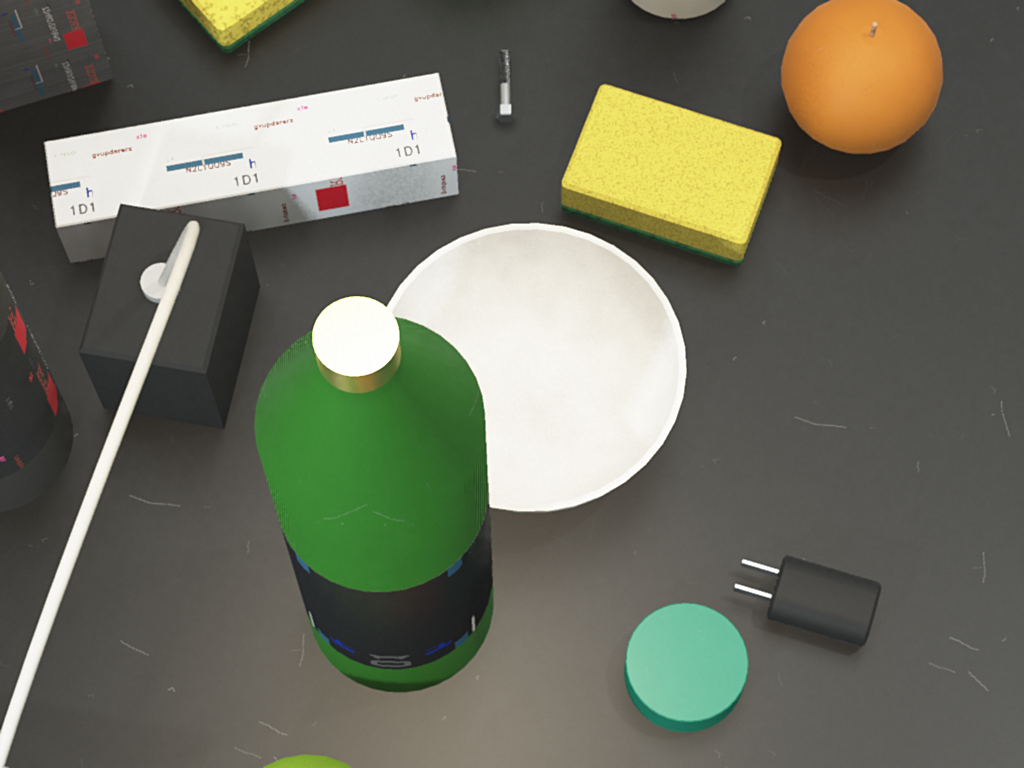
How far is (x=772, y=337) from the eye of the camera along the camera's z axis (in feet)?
3.742

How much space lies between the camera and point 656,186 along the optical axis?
3.743ft

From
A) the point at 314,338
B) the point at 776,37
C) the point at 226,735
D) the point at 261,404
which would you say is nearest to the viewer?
the point at 314,338

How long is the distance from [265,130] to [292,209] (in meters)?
0.042

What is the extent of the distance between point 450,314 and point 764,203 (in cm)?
17.4

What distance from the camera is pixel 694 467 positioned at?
111.4 cm

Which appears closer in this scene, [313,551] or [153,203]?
[313,551]

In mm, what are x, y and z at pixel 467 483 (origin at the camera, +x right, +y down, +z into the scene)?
(-17, 38, 872)

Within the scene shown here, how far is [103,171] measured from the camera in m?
1.132

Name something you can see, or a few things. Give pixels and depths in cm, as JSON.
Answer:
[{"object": "plug", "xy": [819, 599], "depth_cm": 106.5}, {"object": "box", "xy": [259, 162], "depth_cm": 113.3}]

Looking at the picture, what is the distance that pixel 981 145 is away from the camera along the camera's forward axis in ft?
3.877

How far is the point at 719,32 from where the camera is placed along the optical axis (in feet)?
3.965

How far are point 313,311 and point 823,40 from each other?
0.285 m

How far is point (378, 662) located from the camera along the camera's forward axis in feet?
3.367

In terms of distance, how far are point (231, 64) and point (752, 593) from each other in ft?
1.286

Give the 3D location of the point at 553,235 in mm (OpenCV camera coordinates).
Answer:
(20, -72, 1112)

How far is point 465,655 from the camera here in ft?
3.483
